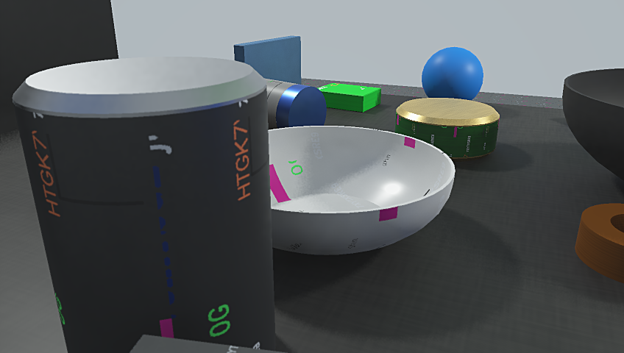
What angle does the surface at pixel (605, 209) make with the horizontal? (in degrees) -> 0
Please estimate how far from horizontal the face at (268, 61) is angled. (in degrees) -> 90
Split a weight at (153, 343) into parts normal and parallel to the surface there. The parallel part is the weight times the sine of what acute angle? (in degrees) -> 0
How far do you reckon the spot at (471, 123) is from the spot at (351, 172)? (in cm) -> 11.4
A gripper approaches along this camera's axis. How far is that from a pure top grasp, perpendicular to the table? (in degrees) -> 69
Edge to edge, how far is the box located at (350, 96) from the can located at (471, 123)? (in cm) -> 9.3
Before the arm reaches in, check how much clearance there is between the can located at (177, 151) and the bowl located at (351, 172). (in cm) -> 2.0
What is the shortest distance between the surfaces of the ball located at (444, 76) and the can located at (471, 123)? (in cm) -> 7.8
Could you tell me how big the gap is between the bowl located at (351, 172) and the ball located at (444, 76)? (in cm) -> 22.8
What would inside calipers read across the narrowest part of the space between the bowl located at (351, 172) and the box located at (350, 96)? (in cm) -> 20.6
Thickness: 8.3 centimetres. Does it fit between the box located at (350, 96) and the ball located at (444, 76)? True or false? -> false
